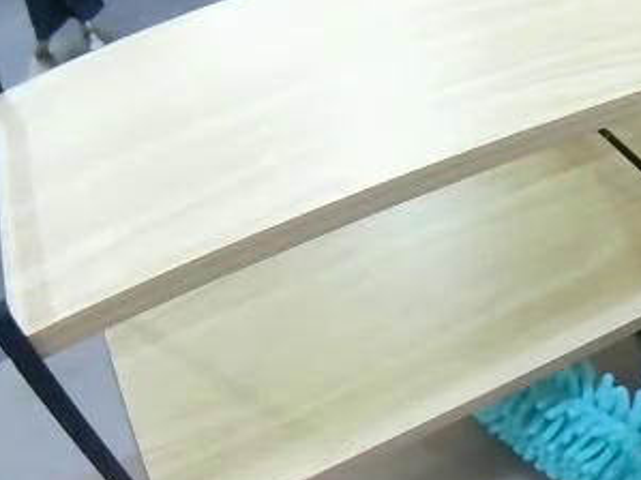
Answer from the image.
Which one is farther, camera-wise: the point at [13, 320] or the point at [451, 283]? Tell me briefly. The point at [451, 283].
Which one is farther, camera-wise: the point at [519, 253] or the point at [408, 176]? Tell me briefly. The point at [519, 253] sits farther back.
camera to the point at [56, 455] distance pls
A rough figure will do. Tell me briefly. Somewhere near 1.67 m.
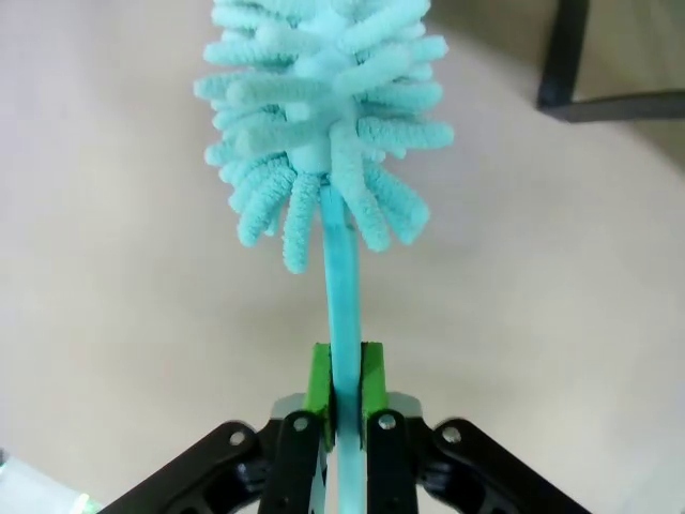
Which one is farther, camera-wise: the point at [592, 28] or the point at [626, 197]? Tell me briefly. The point at [626, 197].
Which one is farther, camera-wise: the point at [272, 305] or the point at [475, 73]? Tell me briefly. The point at [272, 305] sits farther back.
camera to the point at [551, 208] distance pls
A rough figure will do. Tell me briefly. Somewhere near 0.20 m.
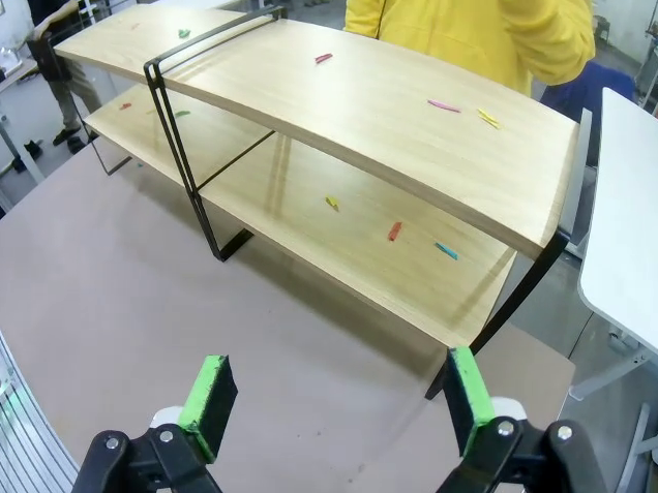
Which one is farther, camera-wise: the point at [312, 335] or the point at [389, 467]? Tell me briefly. The point at [312, 335].
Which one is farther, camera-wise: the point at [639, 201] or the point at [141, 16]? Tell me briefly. The point at [639, 201] sits farther back.
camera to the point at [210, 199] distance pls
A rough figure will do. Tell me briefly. Somewhere near 0.48 m.
